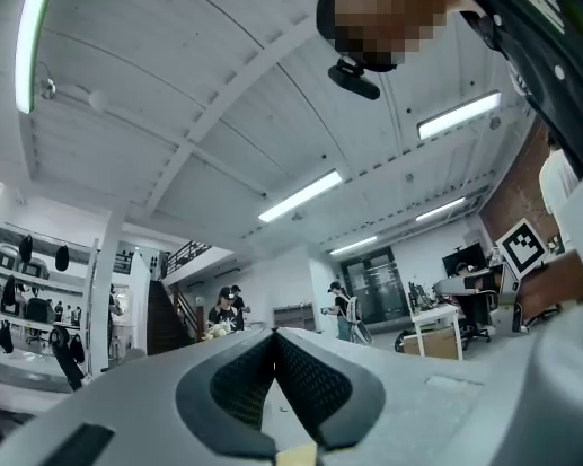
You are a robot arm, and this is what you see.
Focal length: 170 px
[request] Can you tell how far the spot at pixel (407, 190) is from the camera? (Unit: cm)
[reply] Looks like 309 cm.
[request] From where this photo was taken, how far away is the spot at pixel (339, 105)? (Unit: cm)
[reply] Maybe 154 cm.
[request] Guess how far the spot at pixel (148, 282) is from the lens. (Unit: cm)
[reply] Estimated at 334 cm.
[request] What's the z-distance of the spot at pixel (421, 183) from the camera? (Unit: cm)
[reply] Estimated at 292 cm.
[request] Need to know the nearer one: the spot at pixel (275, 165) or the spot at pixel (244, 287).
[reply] That would be the spot at pixel (275, 165).
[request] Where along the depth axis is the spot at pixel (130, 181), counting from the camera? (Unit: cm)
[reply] 170 cm.
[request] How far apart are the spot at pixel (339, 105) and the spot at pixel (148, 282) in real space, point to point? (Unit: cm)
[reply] Around 513 cm, point to point.
